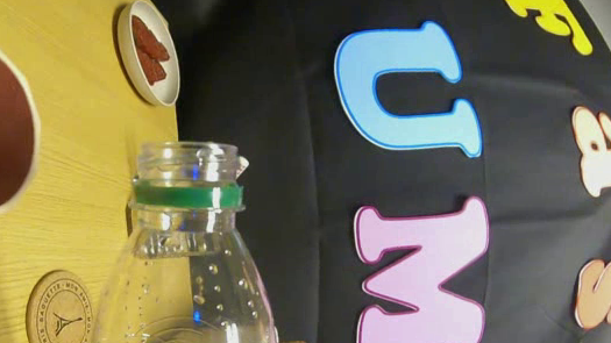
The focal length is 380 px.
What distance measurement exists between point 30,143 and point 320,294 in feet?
2.103

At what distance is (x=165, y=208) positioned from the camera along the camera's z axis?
9.4 cm

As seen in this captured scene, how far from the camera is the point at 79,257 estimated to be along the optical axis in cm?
28.1

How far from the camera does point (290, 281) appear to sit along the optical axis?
0.679m

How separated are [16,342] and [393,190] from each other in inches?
26.06

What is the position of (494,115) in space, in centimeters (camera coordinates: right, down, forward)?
(43.0, -15.6, 77.3)

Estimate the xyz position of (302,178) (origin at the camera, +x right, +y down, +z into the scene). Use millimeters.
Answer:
(-6, 14, 720)

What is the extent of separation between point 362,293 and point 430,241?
174 mm

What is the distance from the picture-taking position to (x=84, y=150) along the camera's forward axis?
0.355 metres

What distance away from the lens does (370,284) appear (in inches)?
26.96

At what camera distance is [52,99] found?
1.054ft

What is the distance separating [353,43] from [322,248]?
1.608ft

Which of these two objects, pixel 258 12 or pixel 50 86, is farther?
pixel 258 12

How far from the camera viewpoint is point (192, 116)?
745mm

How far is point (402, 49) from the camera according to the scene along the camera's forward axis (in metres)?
0.789

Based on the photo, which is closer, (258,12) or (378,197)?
(378,197)

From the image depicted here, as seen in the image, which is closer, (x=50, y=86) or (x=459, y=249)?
(x=50, y=86)
